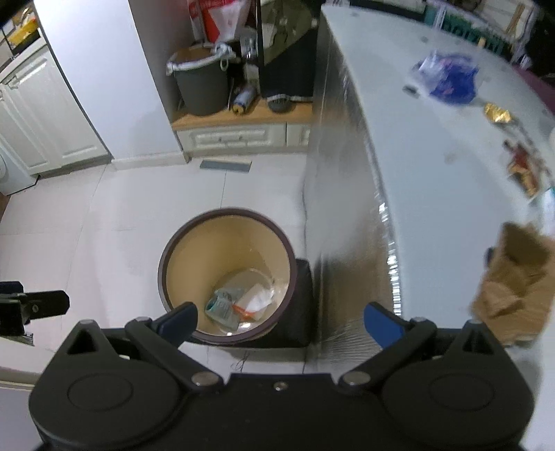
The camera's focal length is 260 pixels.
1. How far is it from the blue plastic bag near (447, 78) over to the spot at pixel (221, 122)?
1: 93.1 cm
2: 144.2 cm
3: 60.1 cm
1
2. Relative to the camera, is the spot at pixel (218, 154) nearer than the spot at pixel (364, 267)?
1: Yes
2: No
2
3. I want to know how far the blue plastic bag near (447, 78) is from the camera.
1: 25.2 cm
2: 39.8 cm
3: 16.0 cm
1
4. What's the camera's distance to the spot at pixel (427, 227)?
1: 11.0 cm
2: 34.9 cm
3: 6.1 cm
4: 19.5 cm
4
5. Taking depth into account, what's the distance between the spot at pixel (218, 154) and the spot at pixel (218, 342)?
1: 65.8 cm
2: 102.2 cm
2
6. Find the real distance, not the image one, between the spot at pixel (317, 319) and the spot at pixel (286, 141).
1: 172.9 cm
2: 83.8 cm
2
